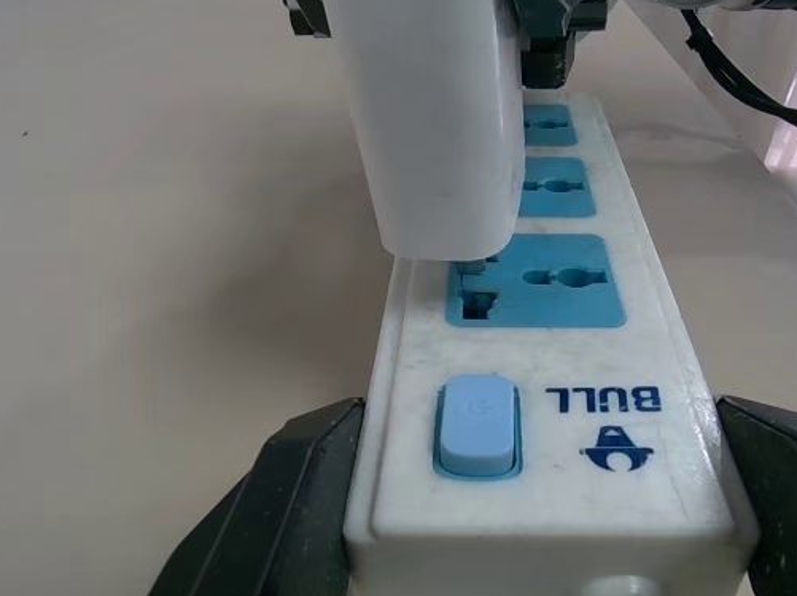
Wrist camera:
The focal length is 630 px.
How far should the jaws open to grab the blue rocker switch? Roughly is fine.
1 centimeter
